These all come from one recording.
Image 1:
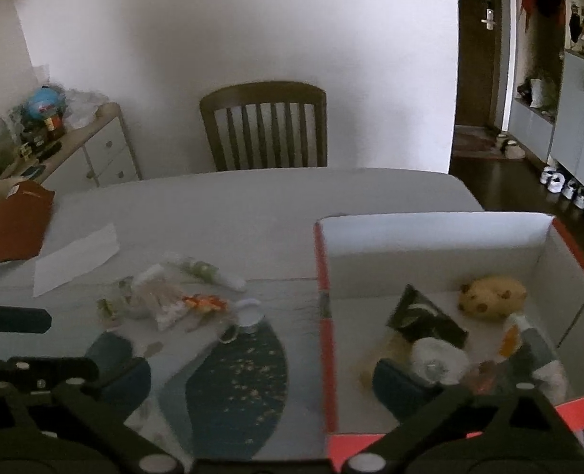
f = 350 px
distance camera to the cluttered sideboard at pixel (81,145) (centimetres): 97.7
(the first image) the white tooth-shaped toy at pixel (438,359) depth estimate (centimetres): 25.9
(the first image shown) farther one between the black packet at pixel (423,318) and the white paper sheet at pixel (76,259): white paper sheet
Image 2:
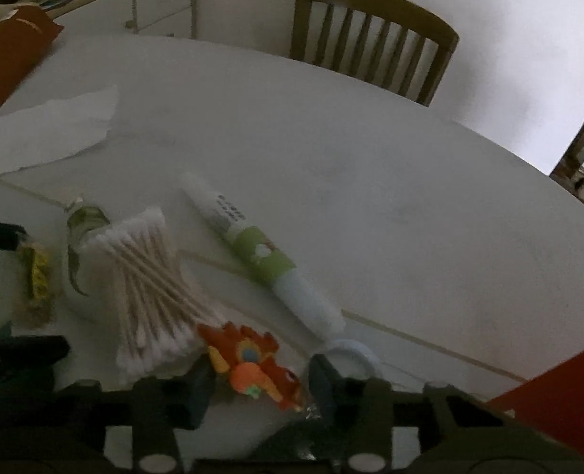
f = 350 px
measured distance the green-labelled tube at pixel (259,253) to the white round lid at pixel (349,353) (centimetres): 7.3
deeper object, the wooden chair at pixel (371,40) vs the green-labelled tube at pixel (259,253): wooden chair
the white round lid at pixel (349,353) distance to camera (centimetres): 18.1
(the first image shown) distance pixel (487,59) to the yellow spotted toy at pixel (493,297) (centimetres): 299.9
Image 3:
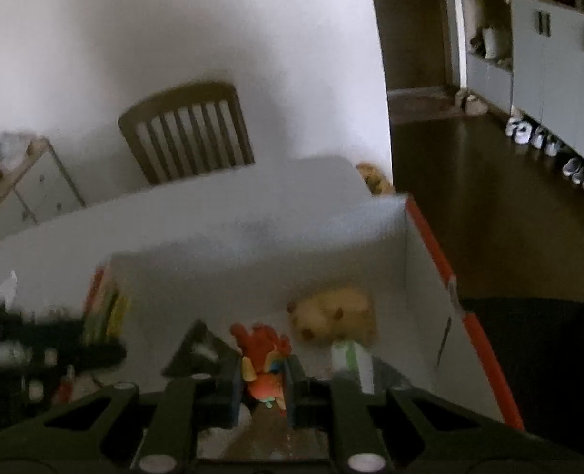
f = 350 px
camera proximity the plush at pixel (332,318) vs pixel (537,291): plush at pixel (332,318)
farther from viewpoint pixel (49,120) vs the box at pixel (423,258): pixel (49,120)
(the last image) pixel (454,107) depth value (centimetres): 241.3
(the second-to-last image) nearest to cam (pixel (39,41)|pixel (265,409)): pixel (265,409)
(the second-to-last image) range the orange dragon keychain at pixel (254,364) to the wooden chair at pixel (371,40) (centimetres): 102.5
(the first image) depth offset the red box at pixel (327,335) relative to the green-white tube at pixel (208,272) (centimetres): -19.2
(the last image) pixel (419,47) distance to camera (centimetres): 248.3
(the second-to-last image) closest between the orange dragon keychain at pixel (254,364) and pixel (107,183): orange dragon keychain at pixel (254,364)
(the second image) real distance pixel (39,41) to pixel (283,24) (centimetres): 77.8
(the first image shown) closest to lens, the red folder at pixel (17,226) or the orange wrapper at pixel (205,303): orange wrapper
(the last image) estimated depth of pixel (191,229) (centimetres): 48.9
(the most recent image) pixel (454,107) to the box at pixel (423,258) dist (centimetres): 266.2
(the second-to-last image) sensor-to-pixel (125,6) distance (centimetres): 65.8
